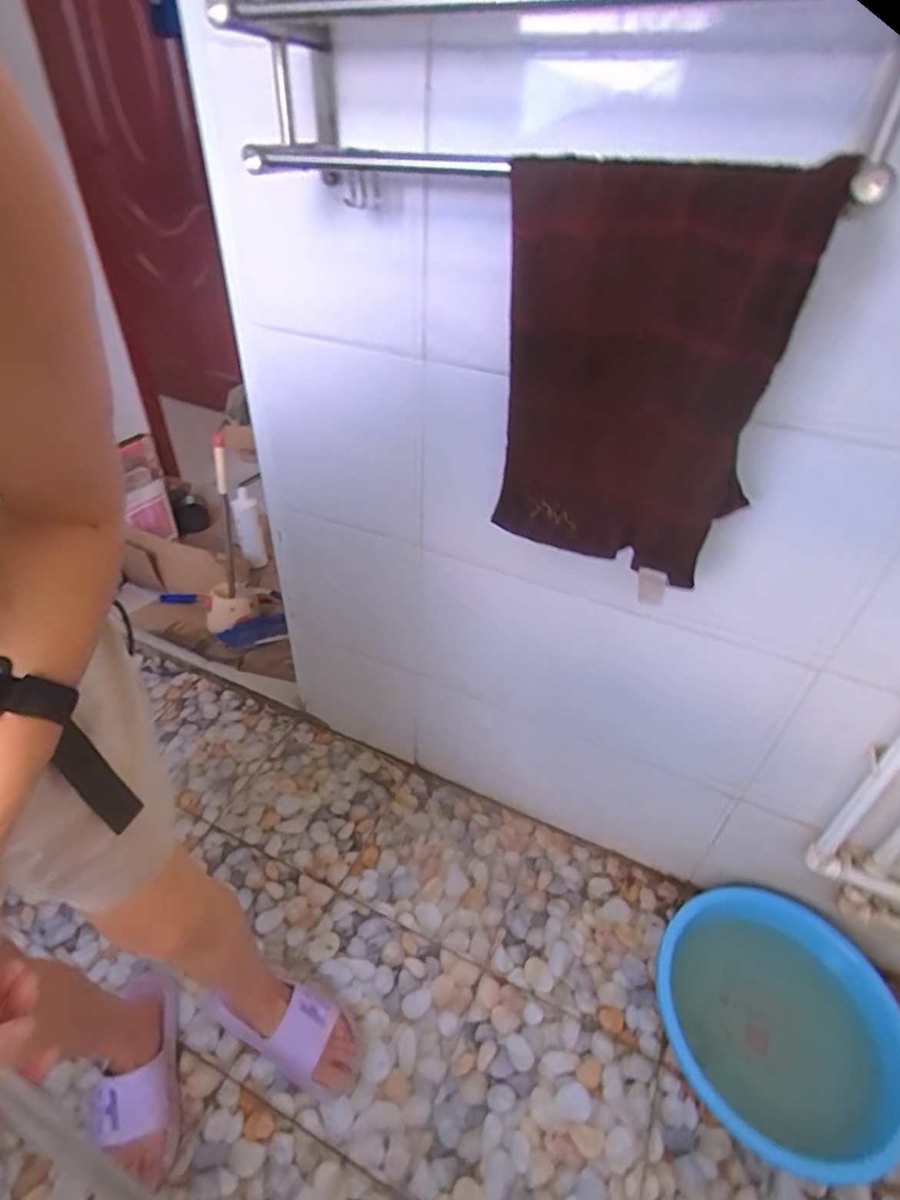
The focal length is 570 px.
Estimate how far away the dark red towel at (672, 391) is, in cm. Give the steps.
Opposite edges: (675, 163), (675, 588)
Actual size ≈ 41.9 cm
Apparent size = 588 − 163 = 425 px
Depth = focal length × actual size / apparent size = 570 × 41.9 / 425 = 56.2 cm
